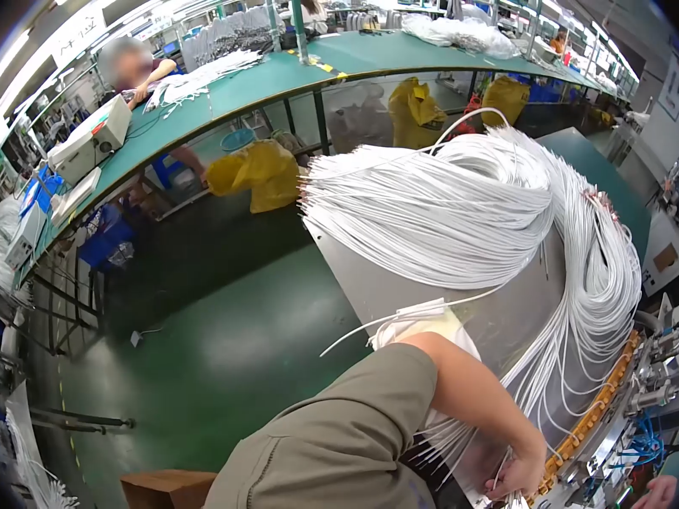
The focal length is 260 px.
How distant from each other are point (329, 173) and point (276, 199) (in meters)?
1.032

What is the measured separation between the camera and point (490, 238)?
359 millimetres

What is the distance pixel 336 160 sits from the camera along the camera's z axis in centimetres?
49.8

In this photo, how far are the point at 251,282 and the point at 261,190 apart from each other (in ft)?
1.760

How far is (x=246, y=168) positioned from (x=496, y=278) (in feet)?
3.446

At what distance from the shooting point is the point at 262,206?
1.502 meters

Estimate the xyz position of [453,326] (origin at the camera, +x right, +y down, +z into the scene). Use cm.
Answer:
(17.7, 11.0, 36.7)

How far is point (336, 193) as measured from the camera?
1.535 ft

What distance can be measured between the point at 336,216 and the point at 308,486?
409 millimetres

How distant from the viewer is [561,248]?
0.480 metres

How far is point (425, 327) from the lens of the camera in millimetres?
367

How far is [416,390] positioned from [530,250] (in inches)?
13.84

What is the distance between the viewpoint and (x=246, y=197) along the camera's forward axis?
5.262 ft

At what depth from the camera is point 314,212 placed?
0.481 meters

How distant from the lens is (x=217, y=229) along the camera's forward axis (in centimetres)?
162.7

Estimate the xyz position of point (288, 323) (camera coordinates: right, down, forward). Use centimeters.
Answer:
(-23.2, 31.4, 114.9)

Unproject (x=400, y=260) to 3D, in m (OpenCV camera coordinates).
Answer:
(0.098, 0.009, 0.414)

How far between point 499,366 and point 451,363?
0.538ft
